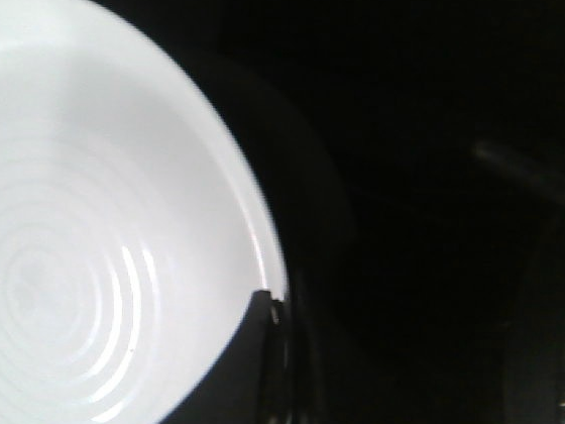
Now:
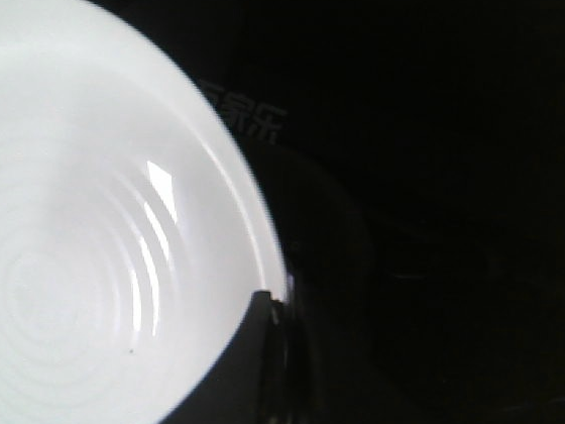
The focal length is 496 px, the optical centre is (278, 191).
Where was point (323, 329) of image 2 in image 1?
on the gripper
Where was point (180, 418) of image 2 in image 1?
on the gripper
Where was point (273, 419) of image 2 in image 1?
on the gripper
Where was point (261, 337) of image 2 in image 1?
on the gripper
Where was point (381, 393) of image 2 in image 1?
on the gripper
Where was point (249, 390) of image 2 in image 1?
on the gripper
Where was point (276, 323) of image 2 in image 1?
on the gripper
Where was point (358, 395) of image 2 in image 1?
on the gripper
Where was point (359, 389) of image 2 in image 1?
on the gripper
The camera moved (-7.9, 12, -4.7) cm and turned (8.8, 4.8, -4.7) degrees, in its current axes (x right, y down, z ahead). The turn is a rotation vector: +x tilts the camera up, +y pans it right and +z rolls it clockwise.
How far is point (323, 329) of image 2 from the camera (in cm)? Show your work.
Match in image 1: it moves with the camera, so can't triangulate
Depth ~ 7.8 cm
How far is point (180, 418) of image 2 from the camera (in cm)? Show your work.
Match in image 1: it moves with the camera, so can't triangulate
Depth ~ 6.3 cm
